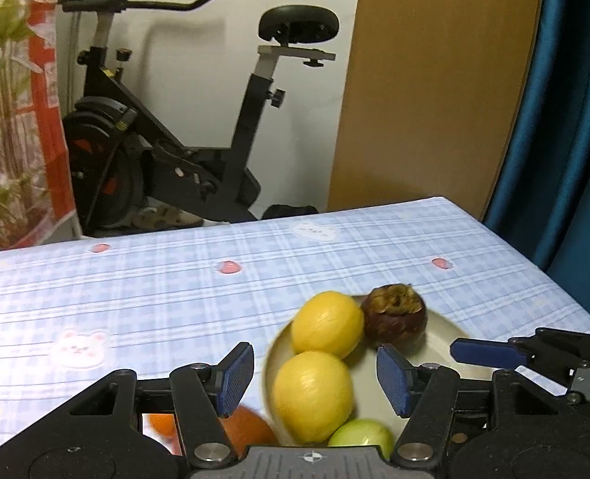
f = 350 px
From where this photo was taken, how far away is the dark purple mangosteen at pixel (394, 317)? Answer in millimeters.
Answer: About 266 millimeters
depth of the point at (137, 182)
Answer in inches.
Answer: About 42.7 inches
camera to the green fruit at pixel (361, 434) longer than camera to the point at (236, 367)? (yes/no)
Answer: Yes
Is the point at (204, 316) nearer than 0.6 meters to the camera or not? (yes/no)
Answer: Yes
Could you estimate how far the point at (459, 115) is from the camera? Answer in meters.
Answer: About 0.535 meters
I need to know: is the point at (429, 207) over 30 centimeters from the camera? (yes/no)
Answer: Yes
